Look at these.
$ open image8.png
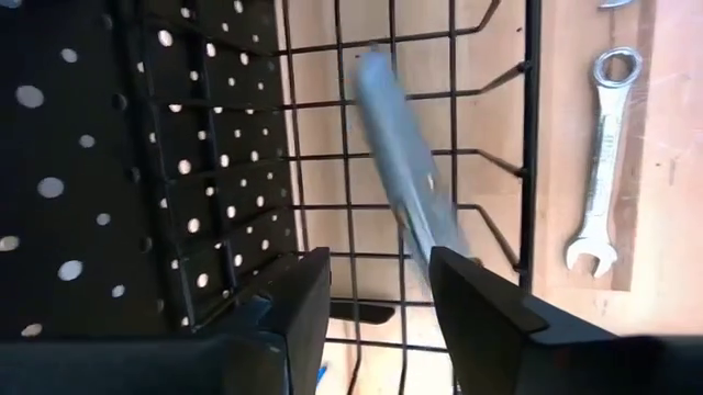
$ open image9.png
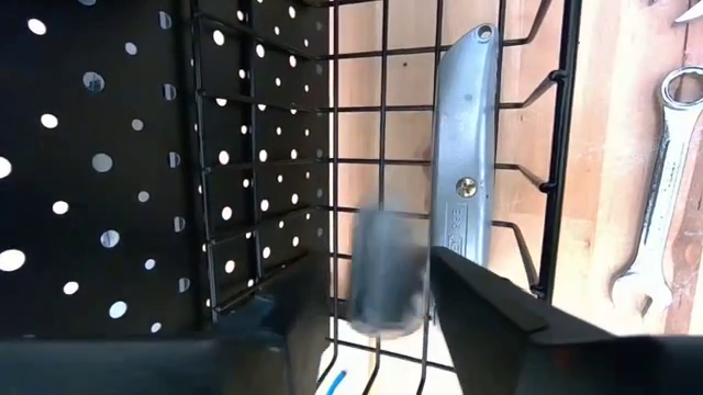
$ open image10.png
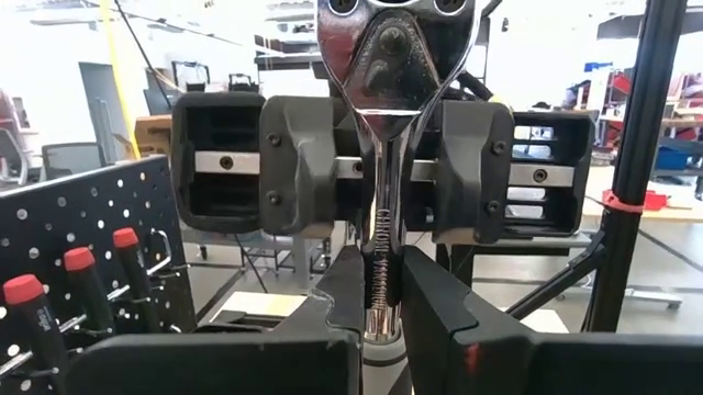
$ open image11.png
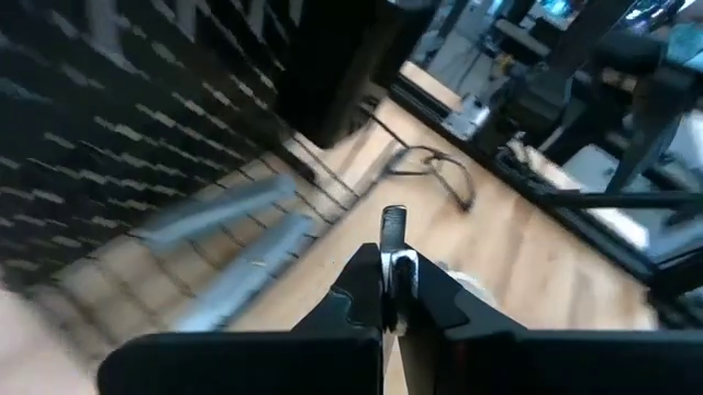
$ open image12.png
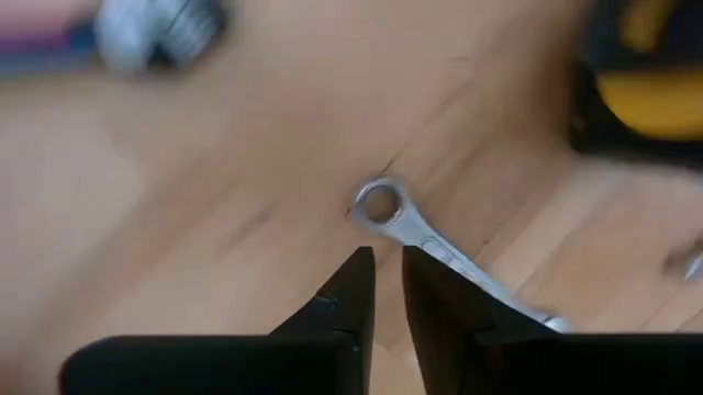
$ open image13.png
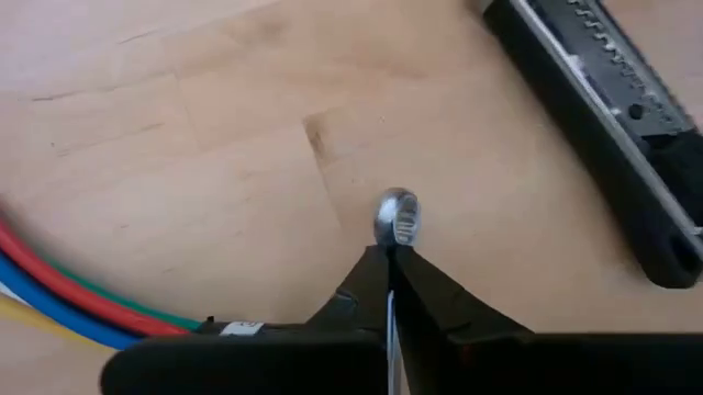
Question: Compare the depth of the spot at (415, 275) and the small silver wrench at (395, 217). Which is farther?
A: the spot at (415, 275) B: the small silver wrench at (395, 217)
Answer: B

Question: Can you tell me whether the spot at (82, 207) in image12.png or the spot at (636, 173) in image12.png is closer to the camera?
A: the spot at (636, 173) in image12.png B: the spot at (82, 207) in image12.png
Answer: B

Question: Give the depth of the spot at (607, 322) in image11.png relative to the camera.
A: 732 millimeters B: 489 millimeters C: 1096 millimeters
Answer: B

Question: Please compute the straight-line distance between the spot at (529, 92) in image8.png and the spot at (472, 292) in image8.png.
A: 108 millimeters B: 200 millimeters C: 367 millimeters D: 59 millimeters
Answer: D

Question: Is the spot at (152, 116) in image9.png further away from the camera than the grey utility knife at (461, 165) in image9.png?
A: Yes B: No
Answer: B

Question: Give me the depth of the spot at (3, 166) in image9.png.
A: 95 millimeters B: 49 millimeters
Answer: A

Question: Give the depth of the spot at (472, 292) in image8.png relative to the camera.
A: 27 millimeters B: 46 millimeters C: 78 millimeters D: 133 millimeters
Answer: C

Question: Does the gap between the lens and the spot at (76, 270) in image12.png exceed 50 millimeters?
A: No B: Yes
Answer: B

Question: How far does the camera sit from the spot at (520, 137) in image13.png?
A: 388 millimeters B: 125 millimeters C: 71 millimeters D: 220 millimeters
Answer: B

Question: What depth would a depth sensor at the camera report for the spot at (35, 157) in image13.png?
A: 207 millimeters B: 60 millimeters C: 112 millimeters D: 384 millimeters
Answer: C

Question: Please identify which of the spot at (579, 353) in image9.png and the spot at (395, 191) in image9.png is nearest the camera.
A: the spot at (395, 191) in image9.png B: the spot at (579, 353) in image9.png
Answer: B

